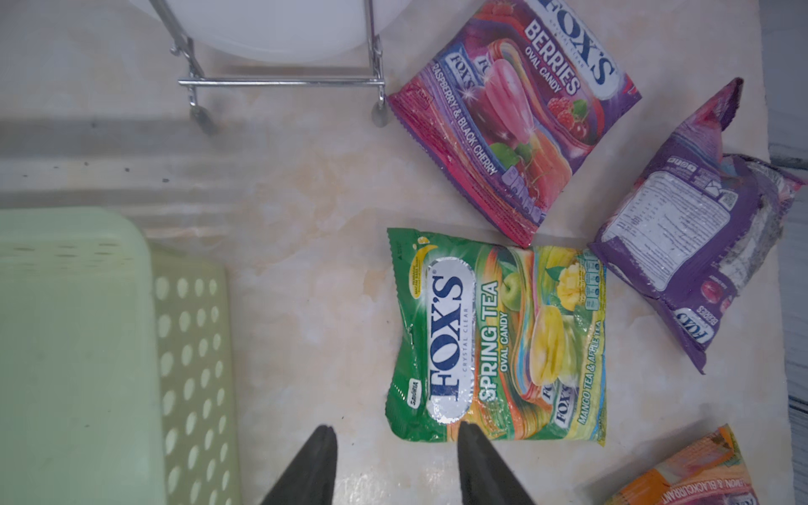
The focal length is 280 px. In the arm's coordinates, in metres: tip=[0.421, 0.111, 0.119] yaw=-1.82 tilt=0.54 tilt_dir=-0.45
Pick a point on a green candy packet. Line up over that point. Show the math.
Green candy packet: at (501, 363)
Going straight down, the gripper lands at: (381, 355)
Gap right in the picture ~ 0.080 m
Gap up in the picture ~ -0.002 m
Picture right, in the arm's axes = (cos(yaw), sin(yaw)) = (cos(-1.82), sin(-1.82)) = (-0.247, -0.969)
Picture up, in the arm's axes = (-sin(yaw), cos(yaw)) = (0.969, -0.247)
Move = gap right * picture right + gap up * picture up = 0.080 * (-0.247, -0.969) + (-0.002) * (0.969, -0.247) = (-0.022, -0.077) m
Goal = tip + move = (0.421, 0.111) + (-0.022, -0.077) = (0.399, 0.034) m
Length of the move = sqrt((-0.022)**2 + (-0.077)**2) = 0.080 m
Lined up to begin with (within 0.02 m)? 0.080 >= 0.02, so no
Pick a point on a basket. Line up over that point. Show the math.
Basket: at (119, 407)
Going straight down, the gripper lands at: (381, 355)
Gap right in the picture ~ -0.155 m
Gap up in the picture ~ -0.022 m
Picture right, in the arm's axes = (cos(yaw), sin(yaw)) = (cos(-1.82), sin(-1.82)) = (-0.247, -0.969)
Picture up, in the arm's axes = (-sin(yaw), cos(yaw)) = (0.969, -0.247)
Move = gap right * picture right + gap up * picture up = -0.155 * (-0.247, -0.969) + (-0.022) * (0.969, -0.247) = (0.017, 0.156) m
Goal = tip + move = (0.421, 0.111) + (0.017, 0.156) = (0.438, 0.267) m
Length of the move = sqrt(0.017**2 + 0.156**2) = 0.157 m
Lined up to begin with (within 0.02 m)? 0.157 >= 0.02, so no
